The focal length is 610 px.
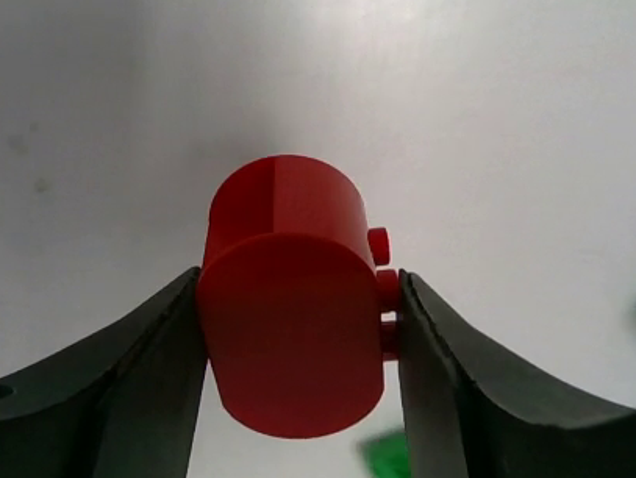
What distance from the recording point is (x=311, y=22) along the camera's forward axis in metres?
0.185

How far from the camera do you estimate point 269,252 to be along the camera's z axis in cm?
11.5

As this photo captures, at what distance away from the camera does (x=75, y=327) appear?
0.229 metres

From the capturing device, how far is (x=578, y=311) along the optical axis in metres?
0.250

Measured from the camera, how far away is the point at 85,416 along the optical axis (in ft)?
0.234

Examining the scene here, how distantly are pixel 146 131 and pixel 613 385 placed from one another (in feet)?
0.740

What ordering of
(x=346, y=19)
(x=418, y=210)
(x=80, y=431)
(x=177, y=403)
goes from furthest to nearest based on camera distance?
(x=418, y=210), (x=346, y=19), (x=177, y=403), (x=80, y=431)

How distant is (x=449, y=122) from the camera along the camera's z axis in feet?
0.672

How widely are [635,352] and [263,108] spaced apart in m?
0.193

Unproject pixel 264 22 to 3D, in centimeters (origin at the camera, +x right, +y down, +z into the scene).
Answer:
(-1.6, -6.6, 18.4)

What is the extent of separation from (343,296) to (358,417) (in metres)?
0.037

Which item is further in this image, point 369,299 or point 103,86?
point 103,86

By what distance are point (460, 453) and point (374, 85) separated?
0.144m

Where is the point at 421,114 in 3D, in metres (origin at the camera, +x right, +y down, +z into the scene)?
(0.034, -0.042, 0.203)

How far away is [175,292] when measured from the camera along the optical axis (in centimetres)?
12.7

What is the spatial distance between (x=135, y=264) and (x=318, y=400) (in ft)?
0.351

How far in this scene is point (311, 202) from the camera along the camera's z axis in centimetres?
12.3

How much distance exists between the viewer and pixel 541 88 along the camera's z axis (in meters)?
0.202

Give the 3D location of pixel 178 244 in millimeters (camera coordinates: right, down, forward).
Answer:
(-49, 2, 217)

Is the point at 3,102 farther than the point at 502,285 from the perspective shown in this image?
No

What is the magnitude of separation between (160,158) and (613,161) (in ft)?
0.525

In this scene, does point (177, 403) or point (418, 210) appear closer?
point (177, 403)

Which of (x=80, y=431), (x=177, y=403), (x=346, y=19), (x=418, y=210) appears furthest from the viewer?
(x=418, y=210)
